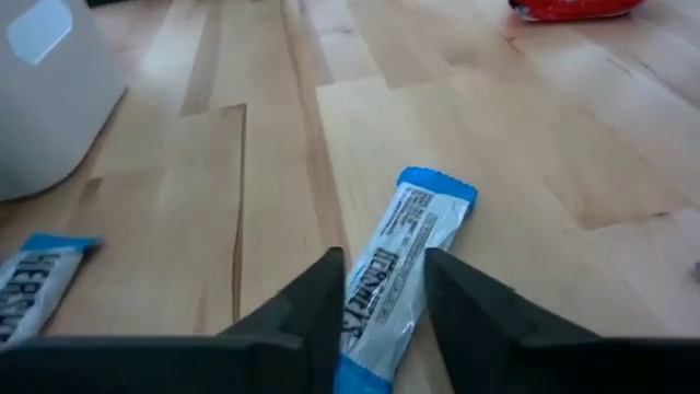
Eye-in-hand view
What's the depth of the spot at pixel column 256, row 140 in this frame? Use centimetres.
19.4 centimetres

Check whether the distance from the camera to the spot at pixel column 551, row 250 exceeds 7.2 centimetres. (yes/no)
yes

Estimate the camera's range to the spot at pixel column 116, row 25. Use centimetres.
35.1 centimetres

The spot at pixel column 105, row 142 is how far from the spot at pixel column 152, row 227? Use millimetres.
91 millimetres

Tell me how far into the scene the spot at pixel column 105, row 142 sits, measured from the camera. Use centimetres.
21.2 centimetres

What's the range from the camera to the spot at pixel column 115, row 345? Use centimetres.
3.5 centimetres

